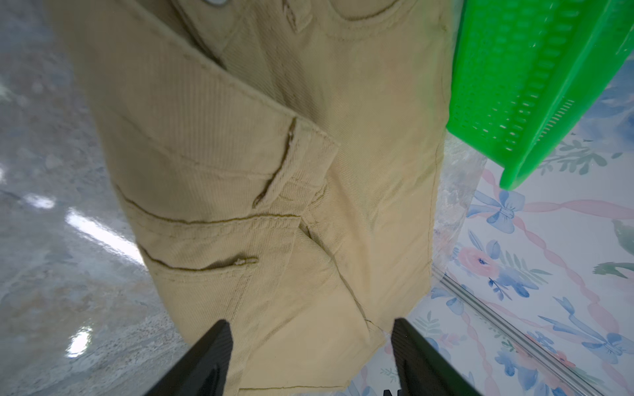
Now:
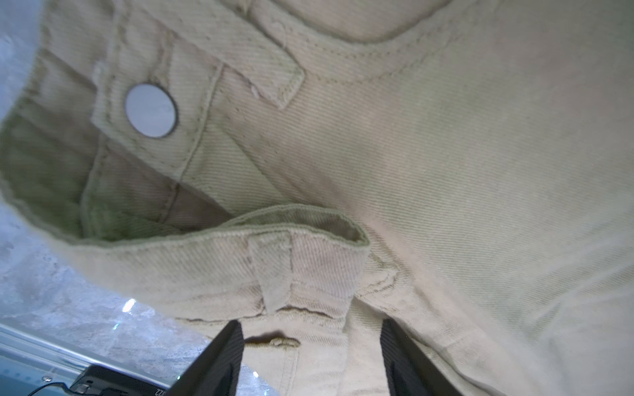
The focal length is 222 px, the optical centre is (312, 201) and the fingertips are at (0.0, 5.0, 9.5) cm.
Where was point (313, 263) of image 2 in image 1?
[314, 158]
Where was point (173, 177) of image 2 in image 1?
[214, 48]
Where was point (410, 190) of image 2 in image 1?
[342, 120]
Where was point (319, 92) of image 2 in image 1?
[316, 33]
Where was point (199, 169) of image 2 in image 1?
[233, 53]
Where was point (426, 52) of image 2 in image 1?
[361, 36]
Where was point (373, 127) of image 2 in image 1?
[334, 71]
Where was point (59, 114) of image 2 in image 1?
out of view
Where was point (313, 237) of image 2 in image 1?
[320, 134]
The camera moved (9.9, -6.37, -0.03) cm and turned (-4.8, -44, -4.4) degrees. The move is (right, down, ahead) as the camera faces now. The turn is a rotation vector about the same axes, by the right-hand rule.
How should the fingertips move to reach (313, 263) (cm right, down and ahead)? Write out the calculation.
Match in image 1: (314, 158)
Lens distortion: small
With the camera's turn undone = (314, 158) rotated by (4.8, 44, 4.4) degrees = (540, 124)
Parallax in x = 540 - 313 = 227 px
Pixels from centre = 540 - 312 = 228 px
Depth = (focal length × move right - pixels from centre × move ahead) / parallax = (222 × 9.9 - 228 × (-0.03)) / 227 = (2197.8 - (-6.84)) / 227 = 2204.64 / 227 = 9.7 cm
Right of the camera = (x - centre x) × depth / focal length = (313 - 312) × 9.7 / 222 = 0.0 cm
Down from the camera = (y - centre y) × depth / focal length = (263 - 201) × 9.7 / 222 = 2.7 cm
From the fingertips = (right, down, depth) - fingertips = (0.0, 2.7, 9.7) - (0.0, 5.0, 9.5) = (0.0, -2.3, 0.2) cm
Between the fingers? no
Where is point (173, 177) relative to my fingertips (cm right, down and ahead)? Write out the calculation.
Match in image 1: (214, 48)
Lens distortion: small
With the camera's turn undone = (214, 48) rotated by (4.8, 44, 4.4) degrees = (407, 19)
Parallax in x = 407 - 173 = 234 px
Pixels from centre = 407 - 312 = 95 px
Depth = (focal length × move right - pixels from centre × move ahead) / parallax = (222 × 9.9 - 95 × (-0.03)) / 234 = (2197.8 - (-2.85)) / 234 = 2200.65 / 234 = 9.4 cm
Right of the camera = (x - centre x) × depth / focal length = (173 - 312) × 9.4 / 222 = -5.9 cm
Down from the camera = (y - centre y) × depth / focal length = (177 - 201) × 9.4 / 222 = -1.0 cm
From the fingertips = (right, down, depth) - fingertips = (-5.9, -1.0, 9.4) - (0.0, 5.0, 9.5) = (-5.9, -6.0, -0.1) cm
Between the fingers? no
